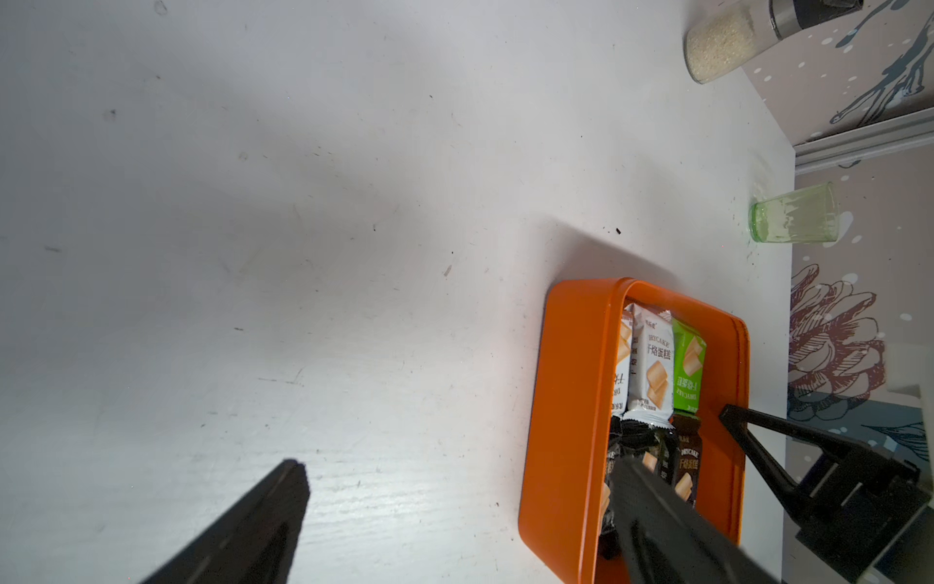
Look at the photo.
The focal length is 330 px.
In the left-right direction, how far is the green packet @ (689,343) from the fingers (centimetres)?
To be in line with the green packet @ (689,343), the fingertips should slide 18.9cm right.
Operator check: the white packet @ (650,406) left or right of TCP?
The lateral correction needed for the white packet @ (650,406) is to the right.
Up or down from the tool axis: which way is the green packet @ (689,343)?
To aim directly at the green packet @ (689,343), the end effector must shift, in its own frame, down.
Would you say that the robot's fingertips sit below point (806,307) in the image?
Yes.
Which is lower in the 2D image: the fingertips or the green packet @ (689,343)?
The fingertips are lower in the 2D image.
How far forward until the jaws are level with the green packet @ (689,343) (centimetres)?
Counting only the direction the gripper points, the green packet @ (689,343) is ahead of the jaw tips by 16.1cm.
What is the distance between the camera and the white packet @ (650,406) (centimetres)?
From where the picture was taken, the white packet @ (650,406) is about 23.3cm away.
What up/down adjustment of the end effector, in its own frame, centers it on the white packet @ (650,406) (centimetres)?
For the arm to point straight at the white packet @ (650,406), its up/down shift in the end effector's frame is 8.9cm down.
